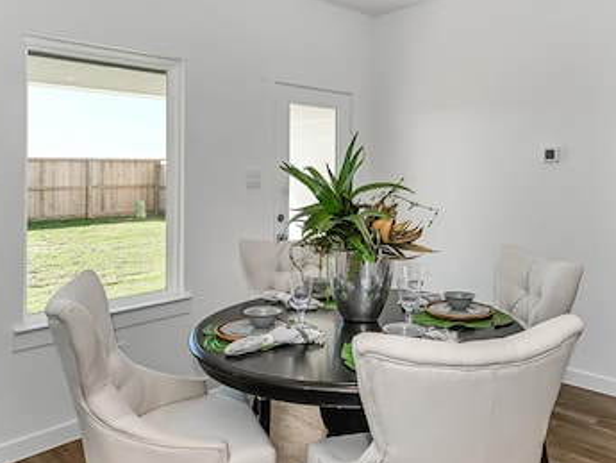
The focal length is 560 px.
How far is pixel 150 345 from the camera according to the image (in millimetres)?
3408

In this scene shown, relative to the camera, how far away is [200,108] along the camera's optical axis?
3573 mm

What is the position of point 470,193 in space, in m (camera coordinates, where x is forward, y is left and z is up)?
(4.11, -1.22, 0.28)

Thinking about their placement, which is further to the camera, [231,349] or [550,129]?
[550,129]

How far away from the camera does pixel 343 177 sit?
6.89 feet

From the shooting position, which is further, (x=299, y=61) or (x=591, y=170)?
(x=299, y=61)

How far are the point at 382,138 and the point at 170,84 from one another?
1.89m

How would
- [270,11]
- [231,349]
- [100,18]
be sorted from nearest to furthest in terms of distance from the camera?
[231,349] < [100,18] < [270,11]

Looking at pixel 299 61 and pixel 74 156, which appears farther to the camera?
pixel 299 61

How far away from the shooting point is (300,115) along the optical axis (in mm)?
4237

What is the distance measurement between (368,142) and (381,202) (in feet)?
8.85

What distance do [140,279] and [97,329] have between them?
1.64 m

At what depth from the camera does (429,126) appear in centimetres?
436

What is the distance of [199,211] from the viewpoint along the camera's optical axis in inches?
142

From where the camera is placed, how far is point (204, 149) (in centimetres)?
360

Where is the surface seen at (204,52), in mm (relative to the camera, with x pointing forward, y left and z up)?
(3577, 646, 1130)

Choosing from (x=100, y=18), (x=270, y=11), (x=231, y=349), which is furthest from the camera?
(x=270, y=11)

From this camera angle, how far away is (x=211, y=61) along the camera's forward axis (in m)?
3.61

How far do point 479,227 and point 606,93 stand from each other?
1.24 m

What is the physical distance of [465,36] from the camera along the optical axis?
13.4 ft

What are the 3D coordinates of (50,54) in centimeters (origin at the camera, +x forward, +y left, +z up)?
(302, 134, 93)

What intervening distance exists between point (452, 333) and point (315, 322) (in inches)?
22.1

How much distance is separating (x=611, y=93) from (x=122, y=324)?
127 inches
